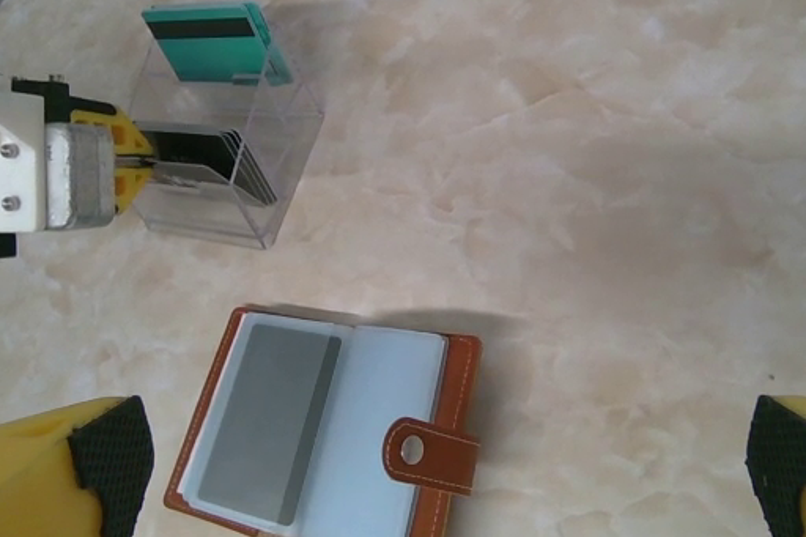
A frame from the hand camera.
Does the teal credit card located at 211,41 appear on the left or right relative to the tool tip?
left
Relative to the gripper, where exactly is the card holder located at 441,474: left/right, above/below, ahead/behind?
left: 0.1 in; down: 4.7 in; forward: 3.5 in
Does the TCP fall short of the teal credit card located at 211,41 after 19 in along its heading? Write 1 for yes and 0 for no.
0
